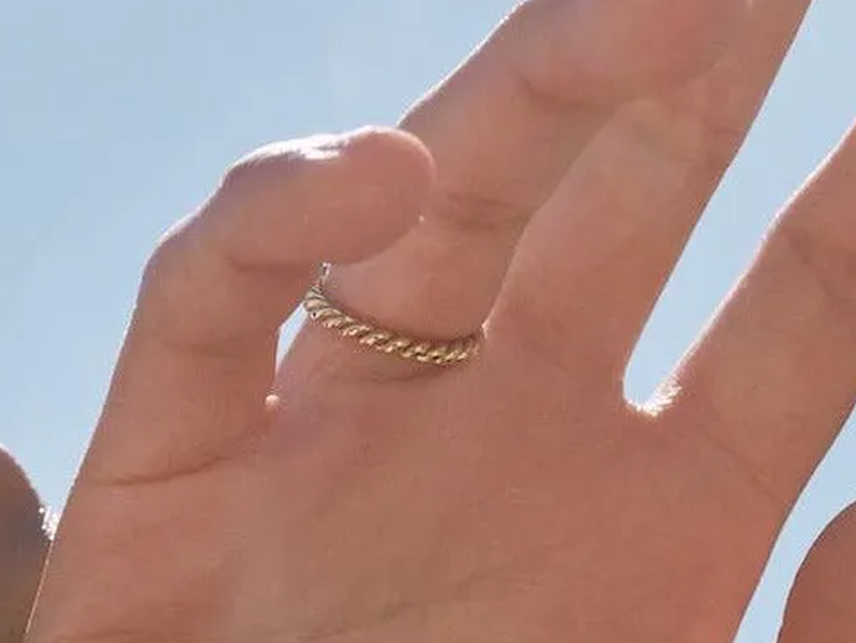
Query: Give me the range from the camera to the gold-plated ring located at <387, 335>.
Result: The camera is separated from the gold-plated ring located at <387, 335> by 0.273 m.
Query: how long the gold-plated ring located at <387, 335> is?
Result: Judging from the image, the gold-plated ring located at <387, 335> is about 0.019 m long.
